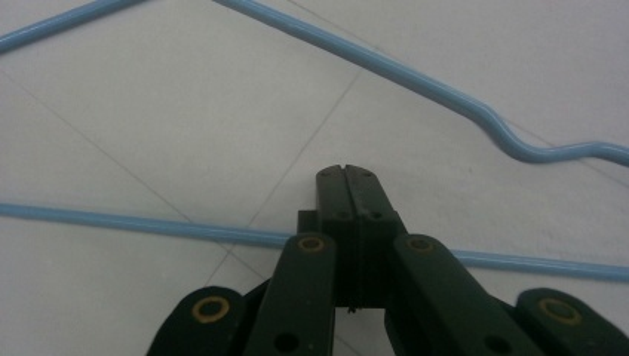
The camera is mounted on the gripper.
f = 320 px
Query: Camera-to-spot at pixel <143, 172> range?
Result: Measured from the camera, the spot at pixel <143, 172> is 12.4 cm away.
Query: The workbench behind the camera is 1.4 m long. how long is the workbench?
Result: 1.4 m
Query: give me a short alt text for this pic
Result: Black gripper over a thin blue frame on a pale surface
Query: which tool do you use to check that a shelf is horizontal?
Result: A spirit level
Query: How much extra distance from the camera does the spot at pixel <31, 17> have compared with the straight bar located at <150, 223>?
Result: The depth of the spot at pixel <31, 17> minus the depth of the straight bar located at <150, 223> comes out to 2.3 cm.
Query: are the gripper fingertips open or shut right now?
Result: The fingertips are shut, with the two tips pressed together.
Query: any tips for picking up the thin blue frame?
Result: Open the jaws, straddle one of its thin rods and close gently so it doesn't bend or slip.
